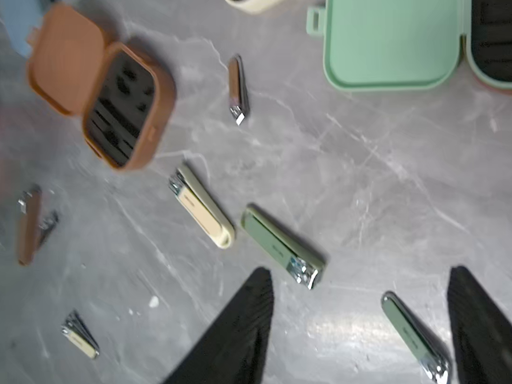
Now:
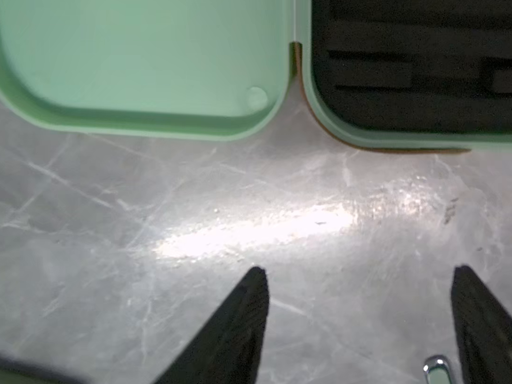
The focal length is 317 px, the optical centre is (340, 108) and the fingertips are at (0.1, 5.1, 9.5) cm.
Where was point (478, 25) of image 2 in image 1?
out of view
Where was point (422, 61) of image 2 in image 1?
out of view
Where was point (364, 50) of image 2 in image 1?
[502, 40]
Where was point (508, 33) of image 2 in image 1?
out of view
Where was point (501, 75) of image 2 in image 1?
out of view
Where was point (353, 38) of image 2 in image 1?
[495, 34]
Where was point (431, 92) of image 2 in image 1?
out of view
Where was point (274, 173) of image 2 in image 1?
[446, 121]
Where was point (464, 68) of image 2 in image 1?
out of view
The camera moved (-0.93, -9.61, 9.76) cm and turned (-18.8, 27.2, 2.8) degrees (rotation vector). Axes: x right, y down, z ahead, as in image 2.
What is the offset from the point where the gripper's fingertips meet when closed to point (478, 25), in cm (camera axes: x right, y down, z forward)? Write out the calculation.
Same point in image 1: out of view, so can't triangulate
Depth by eye ≈ 11.3 cm
Right of the camera ≈ 4.9 cm
Down from the camera ≈ -2.8 cm
Offset = (right, down, depth) - fingertips = (4.9, -2.8, 11.3) - (0.1, 5.1, 9.5) = (4.8, -7.9, 1.8) cm
Between the fingers? no
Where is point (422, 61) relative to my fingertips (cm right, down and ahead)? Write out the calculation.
Same point in image 1: out of view, so can't triangulate
Depth by eye ≈ 11.6 cm
Right of the camera = (x - centre x) · depth / focal length = (422 - 340) · 11.6 / 317 = 3.0 cm
Down from the camera = (y - centre y) · depth / focal length = (61 - 108) · 11.6 / 317 = -1.7 cm
Offset = (right, down, depth) - fingertips = (3.0, -1.7, 11.6) - (0.1, 5.1, 9.5) = (2.9, -6.8, 2.1) cm
Between the fingers? no
